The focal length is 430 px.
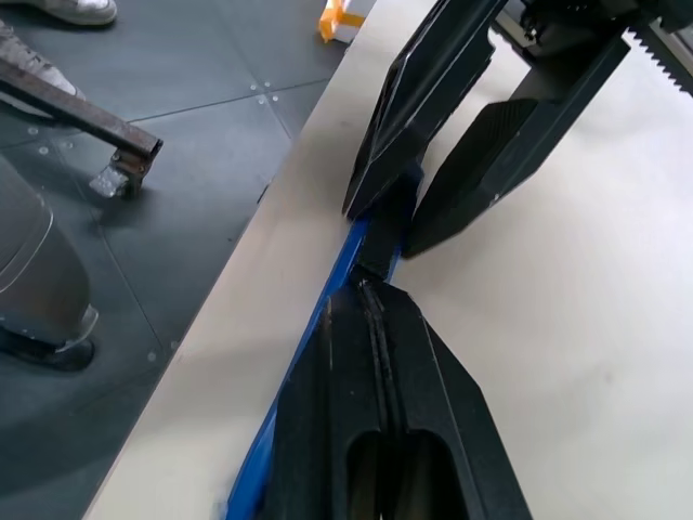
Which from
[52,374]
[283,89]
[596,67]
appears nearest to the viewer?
[596,67]

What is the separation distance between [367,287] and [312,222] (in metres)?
0.034

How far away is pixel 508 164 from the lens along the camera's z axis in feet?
0.327

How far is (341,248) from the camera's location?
0.367 feet

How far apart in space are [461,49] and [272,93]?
929mm

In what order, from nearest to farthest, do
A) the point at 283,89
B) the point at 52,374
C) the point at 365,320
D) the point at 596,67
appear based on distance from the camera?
the point at 365,320 → the point at 596,67 → the point at 52,374 → the point at 283,89

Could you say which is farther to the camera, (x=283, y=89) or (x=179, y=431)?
(x=283, y=89)

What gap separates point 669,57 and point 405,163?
0.203ft

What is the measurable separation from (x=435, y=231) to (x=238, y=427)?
65 millimetres

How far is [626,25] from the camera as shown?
0.097 meters

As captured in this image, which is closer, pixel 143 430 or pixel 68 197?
pixel 143 430

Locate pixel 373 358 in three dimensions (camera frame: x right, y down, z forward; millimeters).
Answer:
(5, 15, 65)

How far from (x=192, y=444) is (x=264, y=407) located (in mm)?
16

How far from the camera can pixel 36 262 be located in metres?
0.278

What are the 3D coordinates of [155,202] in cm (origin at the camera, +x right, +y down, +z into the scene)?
(-33.8, -10.1, 79.3)

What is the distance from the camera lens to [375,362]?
65 mm

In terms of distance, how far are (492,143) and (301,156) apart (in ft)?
0.163

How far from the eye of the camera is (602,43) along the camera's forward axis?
100mm

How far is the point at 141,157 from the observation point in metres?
0.728

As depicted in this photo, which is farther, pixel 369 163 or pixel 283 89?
pixel 283 89

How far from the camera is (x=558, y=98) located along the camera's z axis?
0.102 m

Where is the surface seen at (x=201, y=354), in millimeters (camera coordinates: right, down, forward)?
(-29, 21, 91)

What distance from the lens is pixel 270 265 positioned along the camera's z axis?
10.5 centimetres
